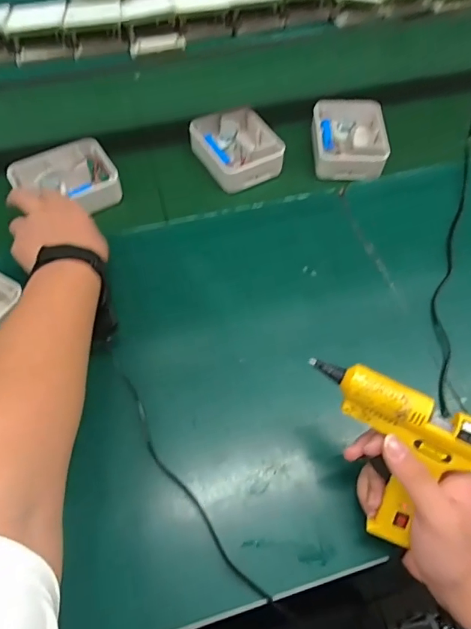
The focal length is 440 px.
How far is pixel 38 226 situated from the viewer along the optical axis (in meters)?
0.48

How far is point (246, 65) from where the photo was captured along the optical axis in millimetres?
882

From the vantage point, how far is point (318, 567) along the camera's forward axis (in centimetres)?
38.4

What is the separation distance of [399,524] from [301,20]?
0.91m

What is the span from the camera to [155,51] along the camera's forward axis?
799mm

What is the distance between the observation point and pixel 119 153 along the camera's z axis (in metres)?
0.69

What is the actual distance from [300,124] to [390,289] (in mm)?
328

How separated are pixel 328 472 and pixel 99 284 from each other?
0.29 meters

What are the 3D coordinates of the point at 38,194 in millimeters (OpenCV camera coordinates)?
(-237, -144, 524)

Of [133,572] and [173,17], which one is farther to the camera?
[173,17]

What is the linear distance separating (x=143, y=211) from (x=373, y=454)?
1.454 feet

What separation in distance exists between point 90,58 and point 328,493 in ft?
2.69

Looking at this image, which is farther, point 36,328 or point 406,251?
point 406,251

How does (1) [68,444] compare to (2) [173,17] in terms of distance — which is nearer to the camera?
(1) [68,444]

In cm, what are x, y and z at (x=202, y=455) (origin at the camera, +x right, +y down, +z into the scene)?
(-3.3, 14.0, 43.3)

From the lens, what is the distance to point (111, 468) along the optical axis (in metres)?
0.43

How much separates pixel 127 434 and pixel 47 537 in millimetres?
163

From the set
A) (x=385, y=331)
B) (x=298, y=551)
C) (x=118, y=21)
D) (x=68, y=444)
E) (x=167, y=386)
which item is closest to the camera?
(x=68, y=444)

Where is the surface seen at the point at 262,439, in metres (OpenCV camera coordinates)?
(0.028, 0.130, 0.454)

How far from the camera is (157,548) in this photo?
0.40 meters

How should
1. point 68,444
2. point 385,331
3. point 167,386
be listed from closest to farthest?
point 68,444 → point 167,386 → point 385,331

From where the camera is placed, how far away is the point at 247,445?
44.9cm

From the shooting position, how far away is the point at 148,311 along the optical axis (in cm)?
48.6
